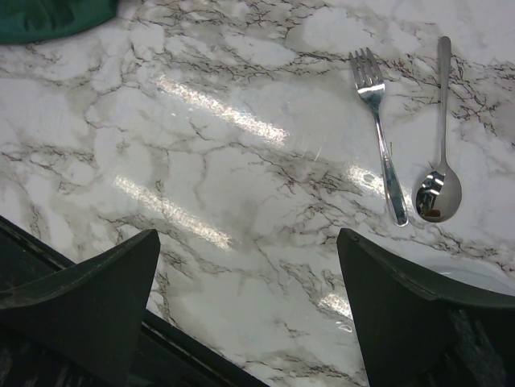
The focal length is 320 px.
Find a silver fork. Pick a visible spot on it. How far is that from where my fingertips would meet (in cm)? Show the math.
Where the fingertips would meet: pixel (246, 237), depth ≈ 14.9 cm
Silver fork: pixel (367, 74), depth ≈ 28.9 cm
Forward = object depth - fingertip depth = 28.9 - 14.9 = 14.0 cm
Right of the fingertips ≈ 10.5 cm
Down from the fingertips ≈ -13.0 cm
Straight-line distance = sqrt(forward^2 + right^2 + down^2) = sqrt(14.0^2 + 10.5^2 + (-13.0)^2) = 21.8 cm
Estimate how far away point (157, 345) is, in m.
0.331
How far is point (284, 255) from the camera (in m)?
0.305
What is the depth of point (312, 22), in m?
0.301
